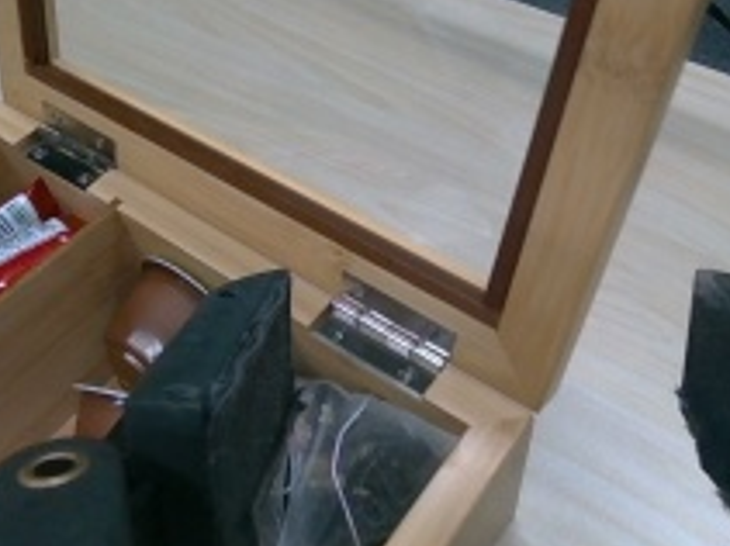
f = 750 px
[request] Is the spot at (340, 350) further away from the camera than the spot at (22, 267)?
[reply] no
[request] How far is the spot at (122, 454) from where the picture was taken? Roughly is fine. Spell it out.
[reply] seven centimetres
[request] depth of the spot at (164, 285)
Roughly is fine. Spell it out.
[reply] twenty-five centimetres
[request] Can you tell me whether the spot at (60, 385) or the spot at (496, 243) is closer to the camera?
[reply] the spot at (496, 243)
[request] what depth is the spot at (195, 60) at
Roughly is fine. Spell it out.
[reply] twenty-three centimetres
[request] Not the pixel distance, the real one: how far is the spot at (340, 350) from the spot at (22, 267)? Roughly is fine. Spell it out.
[reply] eleven centimetres
